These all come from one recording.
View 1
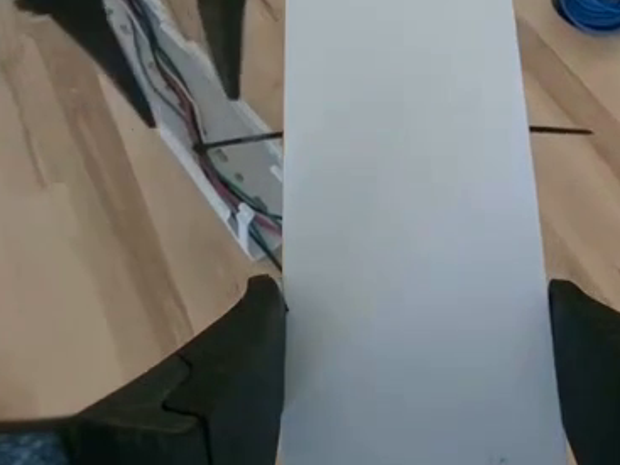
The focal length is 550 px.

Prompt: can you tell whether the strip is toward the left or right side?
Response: right

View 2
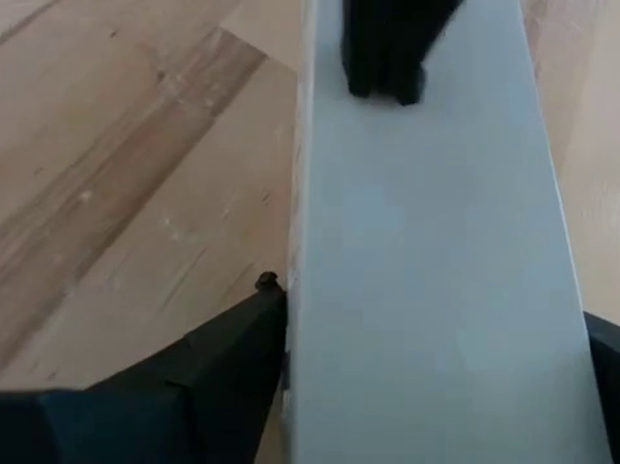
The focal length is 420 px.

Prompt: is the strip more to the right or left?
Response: right

